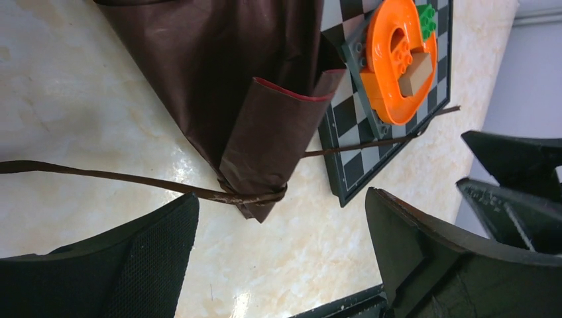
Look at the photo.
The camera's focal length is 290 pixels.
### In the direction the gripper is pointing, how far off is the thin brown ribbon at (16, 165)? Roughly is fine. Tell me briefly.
Looks like 13 mm.

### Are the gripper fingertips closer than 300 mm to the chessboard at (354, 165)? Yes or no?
yes

